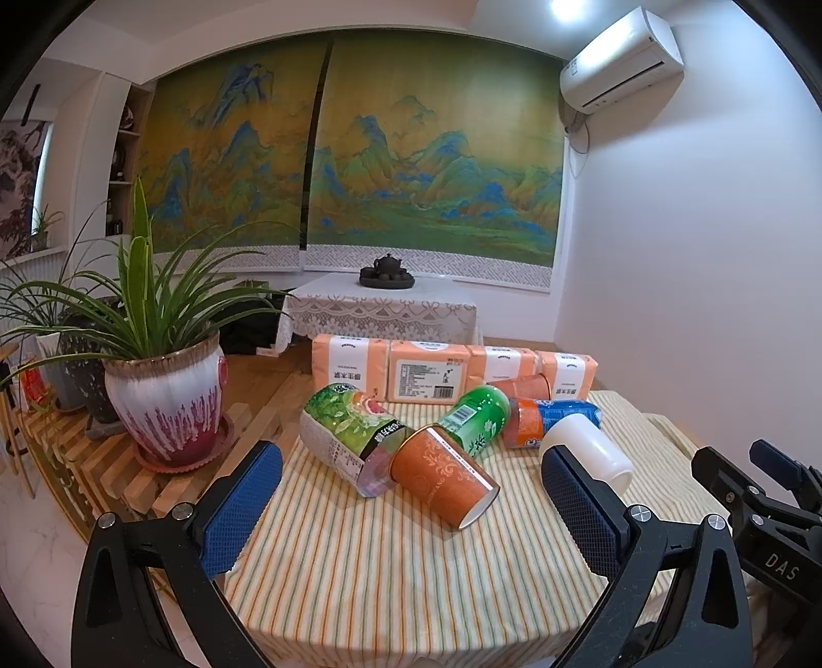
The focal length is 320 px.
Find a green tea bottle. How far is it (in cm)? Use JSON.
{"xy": [475, 419], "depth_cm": 33.5}
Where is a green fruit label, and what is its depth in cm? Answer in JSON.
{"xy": [350, 432], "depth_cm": 26.7}
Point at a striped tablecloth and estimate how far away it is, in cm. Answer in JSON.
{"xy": [391, 576], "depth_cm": 20.1}
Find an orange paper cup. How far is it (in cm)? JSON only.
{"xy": [442, 470], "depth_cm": 25.3}
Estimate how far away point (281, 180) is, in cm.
153.7
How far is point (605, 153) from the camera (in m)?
1.208
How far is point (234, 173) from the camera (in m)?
1.492
